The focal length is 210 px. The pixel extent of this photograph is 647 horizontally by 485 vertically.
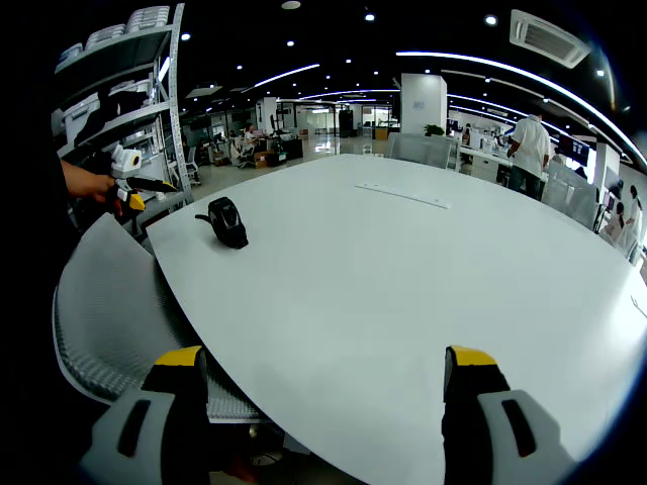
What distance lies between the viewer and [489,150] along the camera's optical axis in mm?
3849

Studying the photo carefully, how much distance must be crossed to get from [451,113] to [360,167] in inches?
256.11

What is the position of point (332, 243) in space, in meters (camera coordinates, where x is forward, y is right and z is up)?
(0.383, 0.009, 0.012)

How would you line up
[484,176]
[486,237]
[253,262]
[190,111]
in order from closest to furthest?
[253,262]
[486,237]
[484,176]
[190,111]

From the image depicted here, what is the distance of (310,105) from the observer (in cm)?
534.8

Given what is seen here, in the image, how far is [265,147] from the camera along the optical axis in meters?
4.498

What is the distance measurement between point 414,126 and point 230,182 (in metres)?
4.854

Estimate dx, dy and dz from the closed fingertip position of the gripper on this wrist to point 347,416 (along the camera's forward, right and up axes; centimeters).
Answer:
(2.1, 1.4, -8.6)

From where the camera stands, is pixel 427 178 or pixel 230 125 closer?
pixel 427 178

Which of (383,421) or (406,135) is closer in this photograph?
(383,421)

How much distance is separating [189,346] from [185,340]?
0.52 inches

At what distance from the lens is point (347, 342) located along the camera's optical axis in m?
0.217

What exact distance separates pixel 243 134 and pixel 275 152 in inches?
52.11

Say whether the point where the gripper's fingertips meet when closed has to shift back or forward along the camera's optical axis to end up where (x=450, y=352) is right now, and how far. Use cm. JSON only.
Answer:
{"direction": "back", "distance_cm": 2.9}

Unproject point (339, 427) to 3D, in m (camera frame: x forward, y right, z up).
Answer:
(0.137, 0.010, -0.154)

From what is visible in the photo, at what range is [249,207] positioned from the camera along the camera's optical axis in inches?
21.64

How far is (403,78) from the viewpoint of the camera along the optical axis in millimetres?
4213

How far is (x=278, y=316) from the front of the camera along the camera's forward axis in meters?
0.248

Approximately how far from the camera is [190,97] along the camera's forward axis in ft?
12.581

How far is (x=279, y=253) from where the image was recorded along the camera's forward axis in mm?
363

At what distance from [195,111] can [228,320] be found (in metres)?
7.314

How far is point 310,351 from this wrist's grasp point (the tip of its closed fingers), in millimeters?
96

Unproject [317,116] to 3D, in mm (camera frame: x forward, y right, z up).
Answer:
(5272, -261, 3824)

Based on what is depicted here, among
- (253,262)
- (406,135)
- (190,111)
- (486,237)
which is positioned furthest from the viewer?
(190,111)

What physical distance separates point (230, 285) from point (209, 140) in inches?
257.48

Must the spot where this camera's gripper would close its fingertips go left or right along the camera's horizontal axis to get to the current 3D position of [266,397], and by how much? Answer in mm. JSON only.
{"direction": "left", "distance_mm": 62}

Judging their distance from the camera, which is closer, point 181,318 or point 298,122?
point 181,318
